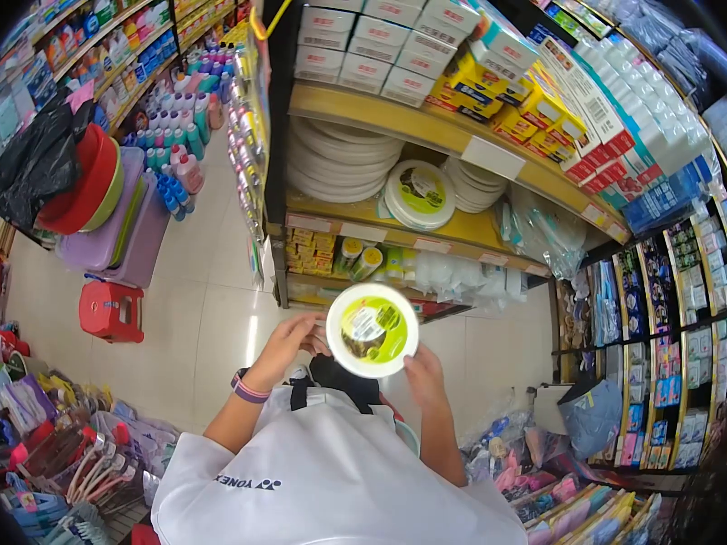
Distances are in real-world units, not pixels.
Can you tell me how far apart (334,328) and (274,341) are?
0.301 ft

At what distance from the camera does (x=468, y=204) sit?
0.604 meters

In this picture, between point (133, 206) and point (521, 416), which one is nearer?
point (133, 206)

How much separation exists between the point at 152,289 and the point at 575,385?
253.9 cm

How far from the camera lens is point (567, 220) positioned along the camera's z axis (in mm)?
519

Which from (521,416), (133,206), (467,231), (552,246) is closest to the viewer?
(552,246)

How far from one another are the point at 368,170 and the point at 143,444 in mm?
1484

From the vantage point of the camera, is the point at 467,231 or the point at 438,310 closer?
the point at 467,231

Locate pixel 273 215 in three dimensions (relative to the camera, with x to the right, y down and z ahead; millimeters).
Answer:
(-172, -110, 508)

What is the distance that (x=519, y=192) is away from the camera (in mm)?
513

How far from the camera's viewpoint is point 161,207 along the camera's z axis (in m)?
1.261

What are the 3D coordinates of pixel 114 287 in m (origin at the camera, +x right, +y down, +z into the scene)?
(-1.265, 0.069, 0.989)

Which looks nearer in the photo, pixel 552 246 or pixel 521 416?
pixel 552 246

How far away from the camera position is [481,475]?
1165mm

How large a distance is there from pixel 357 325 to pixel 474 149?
306 mm

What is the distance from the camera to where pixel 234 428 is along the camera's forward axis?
34.0cm

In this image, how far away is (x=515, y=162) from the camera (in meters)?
0.322

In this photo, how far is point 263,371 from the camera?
367mm

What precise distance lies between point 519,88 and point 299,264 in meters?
0.742

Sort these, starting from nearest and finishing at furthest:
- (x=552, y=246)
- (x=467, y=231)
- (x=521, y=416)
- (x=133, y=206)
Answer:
1. (x=552, y=246)
2. (x=467, y=231)
3. (x=133, y=206)
4. (x=521, y=416)

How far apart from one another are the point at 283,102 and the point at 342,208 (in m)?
0.288

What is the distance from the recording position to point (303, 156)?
42.8cm

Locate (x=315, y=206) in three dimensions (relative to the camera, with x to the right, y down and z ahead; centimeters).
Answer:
(-9.2, -12.7, 52.1)
